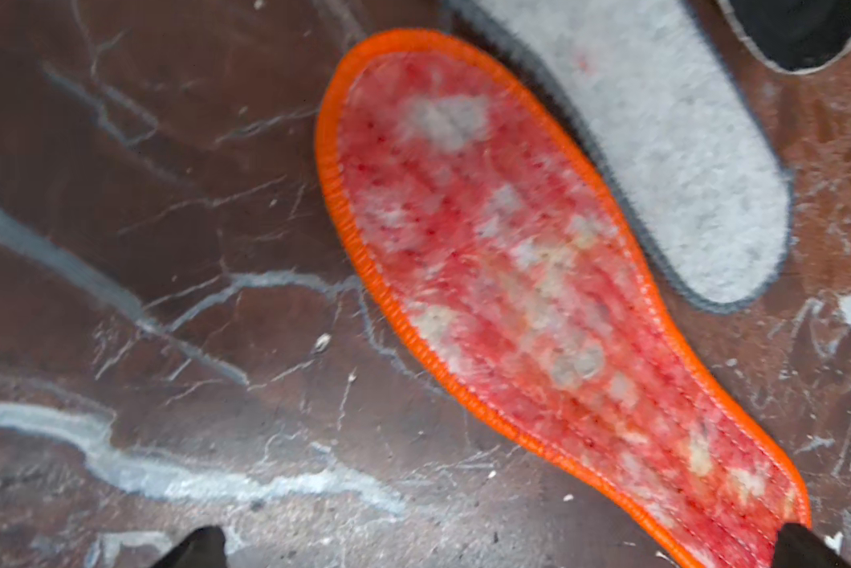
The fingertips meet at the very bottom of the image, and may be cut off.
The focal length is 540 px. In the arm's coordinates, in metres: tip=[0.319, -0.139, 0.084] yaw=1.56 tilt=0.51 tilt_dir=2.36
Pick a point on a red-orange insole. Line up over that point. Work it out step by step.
Red-orange insole: at (536, 302)
Where the gripper would land: (413, 402)
Offset right in the image: about 0.036 m
Offset up in the image: about 0.028 m
Image right, in the arm's axes = (cos(yaw), sin(yaw)) = (cos(1.56), sin(1.56)) = (0.011, 1.000)
Image up, in the arm's axes = (-sin(yaw), cos(yaw)) = (-1.000, 0.011)
Move = offset right * image right + offset up * image up = 0.036 * (0.011, 1.000) + 0.028 * (-1.000, 0.011) = (-0.028, 0.036) m
Goal = tip + move = (0.319, -0.139) + (-0.028, 0.036) = (0.291, -0.103) m
Length of the move = sqrt((-0.028)^2 + 0.036^2) = 0.046 m
Lined up before moving (within 0.02 m)? 0.046 >= 0.02, so no
